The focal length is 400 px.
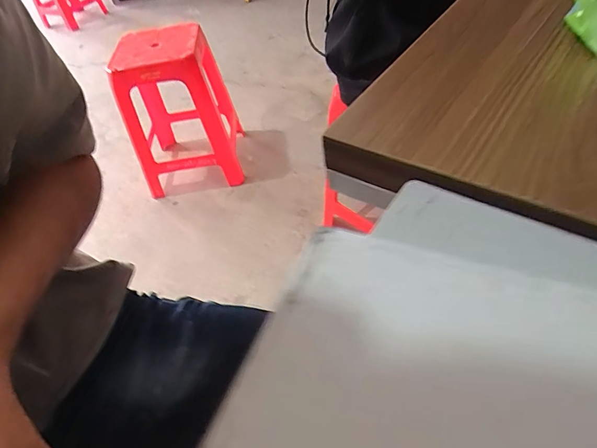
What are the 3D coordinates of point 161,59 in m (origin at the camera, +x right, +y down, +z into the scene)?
(-0.387, -0.464, 1.118)

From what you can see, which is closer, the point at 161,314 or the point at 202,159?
the point at 161,314

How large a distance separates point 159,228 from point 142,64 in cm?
48.7

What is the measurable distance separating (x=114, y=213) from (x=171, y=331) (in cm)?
108.1

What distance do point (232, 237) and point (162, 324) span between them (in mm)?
781

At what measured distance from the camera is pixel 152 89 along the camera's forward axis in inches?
55.23

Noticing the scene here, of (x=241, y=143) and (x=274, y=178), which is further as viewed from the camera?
(x=241, y=143)

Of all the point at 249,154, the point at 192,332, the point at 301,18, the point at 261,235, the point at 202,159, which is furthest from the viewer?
the point at 301,18

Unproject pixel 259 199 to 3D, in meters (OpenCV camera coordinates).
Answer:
(-0.131, -0.084, 1.333)

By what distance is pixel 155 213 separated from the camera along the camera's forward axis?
4.337ft

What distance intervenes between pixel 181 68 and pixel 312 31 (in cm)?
47.2

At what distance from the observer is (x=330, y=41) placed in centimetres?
73.1

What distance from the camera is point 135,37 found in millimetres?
1275

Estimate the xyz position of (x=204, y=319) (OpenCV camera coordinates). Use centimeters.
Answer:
(-9.9, 10.0, 41.4)

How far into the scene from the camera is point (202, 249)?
116.3 cm

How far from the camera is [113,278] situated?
39.6 centimetres

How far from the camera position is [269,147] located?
4.850 feet

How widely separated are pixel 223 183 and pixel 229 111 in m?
0.314

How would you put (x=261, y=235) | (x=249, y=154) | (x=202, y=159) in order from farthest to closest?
(x=249, y=154)
(x=202, y=159)
(x=261, y=235)

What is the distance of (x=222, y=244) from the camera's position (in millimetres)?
1168

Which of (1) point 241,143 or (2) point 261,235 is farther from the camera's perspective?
(1) point 241,143

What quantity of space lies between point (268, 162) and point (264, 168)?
0.026 meters

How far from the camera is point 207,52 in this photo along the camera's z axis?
4.407ft
